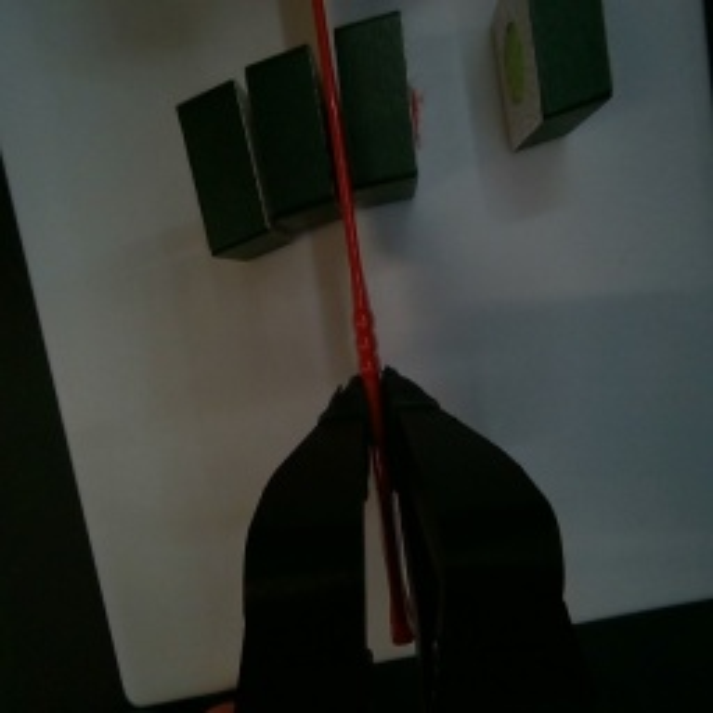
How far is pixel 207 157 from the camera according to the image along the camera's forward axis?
13.4cm

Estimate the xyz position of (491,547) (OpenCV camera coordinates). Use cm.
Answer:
(2.2, 2.3, 7.2)

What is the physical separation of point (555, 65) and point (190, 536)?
0.639 feet

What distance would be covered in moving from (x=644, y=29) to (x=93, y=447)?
9.99 inches

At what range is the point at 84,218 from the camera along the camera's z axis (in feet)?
0.585

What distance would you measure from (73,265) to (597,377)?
0.219m

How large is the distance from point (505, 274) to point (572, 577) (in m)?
0.103

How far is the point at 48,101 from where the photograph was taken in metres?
0.173

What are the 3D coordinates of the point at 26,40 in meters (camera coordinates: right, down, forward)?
(-0.131, -0.093, 0.170)

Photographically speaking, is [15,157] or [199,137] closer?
[199,137]

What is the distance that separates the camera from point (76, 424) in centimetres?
19.1

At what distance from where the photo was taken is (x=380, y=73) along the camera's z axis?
12.6 centimetres

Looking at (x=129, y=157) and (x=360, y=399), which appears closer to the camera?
(x=360, y=399)

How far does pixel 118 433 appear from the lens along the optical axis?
190 millimetres

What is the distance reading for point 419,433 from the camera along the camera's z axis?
0.101 meters

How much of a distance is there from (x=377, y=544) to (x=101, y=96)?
17.8 cm

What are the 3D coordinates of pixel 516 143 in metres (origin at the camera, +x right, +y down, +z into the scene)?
(0.058, -0.059, 0.159)

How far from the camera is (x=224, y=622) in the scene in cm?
19.8

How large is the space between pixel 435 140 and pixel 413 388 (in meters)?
0.080

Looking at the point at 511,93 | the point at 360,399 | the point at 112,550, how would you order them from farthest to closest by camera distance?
the point at 112,550 > the point at 511,93 > the point at 360,399

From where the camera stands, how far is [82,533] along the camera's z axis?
0.652 feet

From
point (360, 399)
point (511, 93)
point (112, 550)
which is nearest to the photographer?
point (360, 399)
